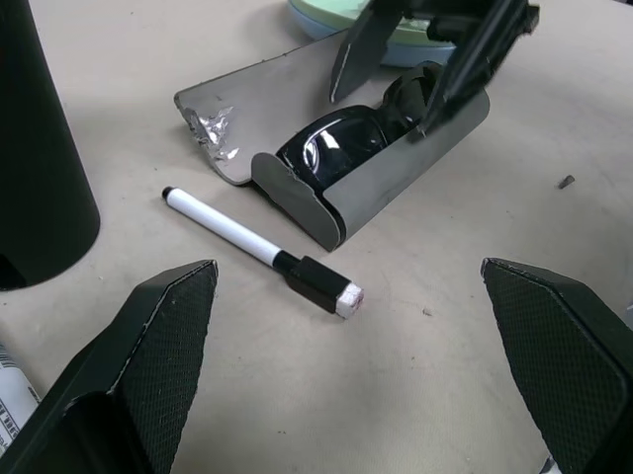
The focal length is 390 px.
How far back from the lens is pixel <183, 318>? ~8.1 cm
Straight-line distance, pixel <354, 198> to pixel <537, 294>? ~11.4 cm
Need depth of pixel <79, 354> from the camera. ~6.4 cm
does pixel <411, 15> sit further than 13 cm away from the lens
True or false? true
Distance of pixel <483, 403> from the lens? ~14.0 cm
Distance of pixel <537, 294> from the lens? ~7.8 cm
